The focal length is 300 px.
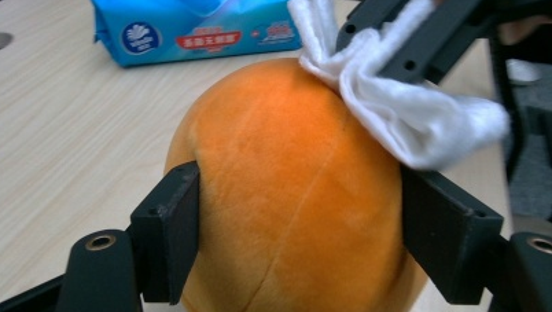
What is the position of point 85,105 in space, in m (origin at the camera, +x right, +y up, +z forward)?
(-0.168, 0.045, 0.261)

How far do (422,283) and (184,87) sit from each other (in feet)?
0.812

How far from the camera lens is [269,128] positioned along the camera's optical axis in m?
0.081

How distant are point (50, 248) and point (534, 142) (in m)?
1.440

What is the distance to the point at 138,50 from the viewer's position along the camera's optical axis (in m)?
0.277

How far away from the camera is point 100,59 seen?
30.5 centimetres

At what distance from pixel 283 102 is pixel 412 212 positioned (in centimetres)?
4.7

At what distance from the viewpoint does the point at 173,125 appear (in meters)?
0.244

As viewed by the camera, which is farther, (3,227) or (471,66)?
(471,66)

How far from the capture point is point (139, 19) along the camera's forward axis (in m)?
0.260

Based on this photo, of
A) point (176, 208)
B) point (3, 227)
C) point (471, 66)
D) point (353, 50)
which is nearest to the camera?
point (176, 208)

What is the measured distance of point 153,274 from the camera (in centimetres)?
6.7

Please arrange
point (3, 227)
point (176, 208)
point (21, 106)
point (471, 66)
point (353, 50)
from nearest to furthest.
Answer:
point (176, 208)
point (353, 50)
point (3, 227)
point (21, 106)
point (471, 66)

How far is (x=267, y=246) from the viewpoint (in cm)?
7.4

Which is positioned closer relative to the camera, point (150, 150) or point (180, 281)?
point (180, 281)

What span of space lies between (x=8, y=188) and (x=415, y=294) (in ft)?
0.843

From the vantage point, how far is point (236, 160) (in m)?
0.081

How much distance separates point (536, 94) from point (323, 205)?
1646mm

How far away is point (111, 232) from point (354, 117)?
2.57 inches

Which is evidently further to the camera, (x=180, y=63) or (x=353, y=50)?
(x=180, y=63)

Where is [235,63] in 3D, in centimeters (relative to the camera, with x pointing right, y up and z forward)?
(-4.1, 9.2, 29.9)

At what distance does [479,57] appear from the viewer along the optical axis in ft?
1.019

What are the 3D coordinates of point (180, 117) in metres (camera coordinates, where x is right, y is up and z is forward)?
(-0.080, 0.032, 0.251)
